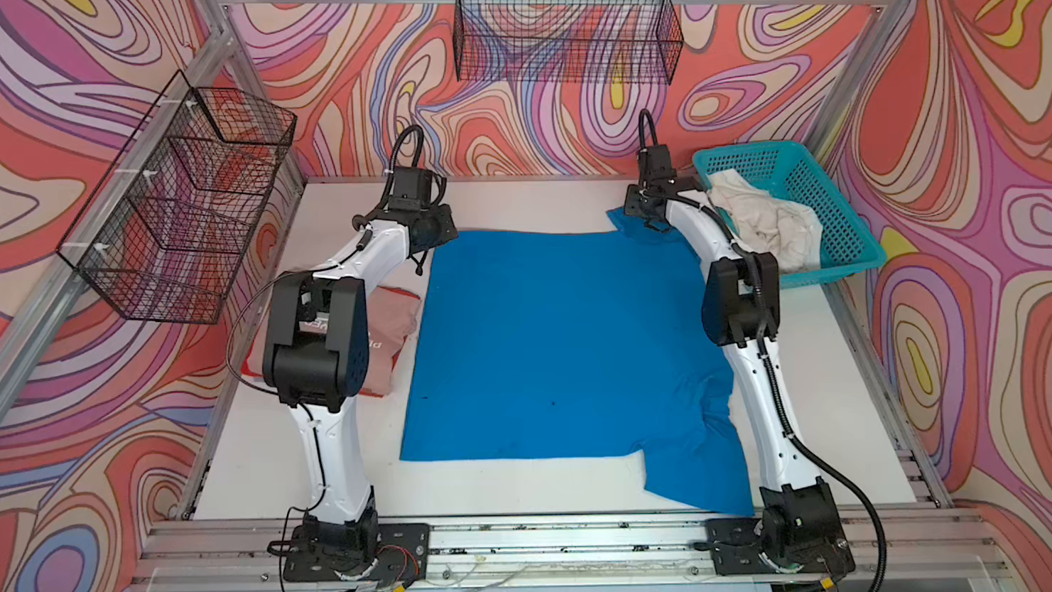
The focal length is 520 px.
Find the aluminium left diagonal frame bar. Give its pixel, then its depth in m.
(33, 352), 0.564 m
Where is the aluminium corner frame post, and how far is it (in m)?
(252, 68), 1.030 m
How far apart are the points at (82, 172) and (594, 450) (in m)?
0.813
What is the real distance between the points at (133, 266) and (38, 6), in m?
0.327
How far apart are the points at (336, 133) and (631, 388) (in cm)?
83.2
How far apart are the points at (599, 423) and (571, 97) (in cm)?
66.1
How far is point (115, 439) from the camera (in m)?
0.711
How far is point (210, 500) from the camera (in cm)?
80.8
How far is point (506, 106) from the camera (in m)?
1.142
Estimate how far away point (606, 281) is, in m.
1.063
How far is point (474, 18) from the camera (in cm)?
99.4
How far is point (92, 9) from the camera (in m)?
0.683
